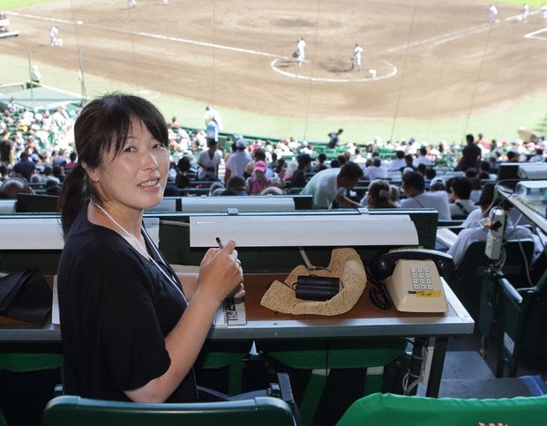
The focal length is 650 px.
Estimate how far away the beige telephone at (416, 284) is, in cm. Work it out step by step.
Edge pixels: (368, 268), (453, 268)
Real span across the view: about 32.2 cm
Span in pixels = 453 - 368 = 85 px
Distance from the camera = focal length * real span / span in pixels = 650 * 32.2 / 85 = 246.2 cm
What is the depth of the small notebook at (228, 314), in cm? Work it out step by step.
Edge pixels: (214, 320), (247, 320)
Real span across the view: about 11.9 cm
Span in pixels = 247 - 214 = 33 px
Distance from the camera = focal length * real span / span in pixels = 650 * 11.9 / 33 = 234.4 cm
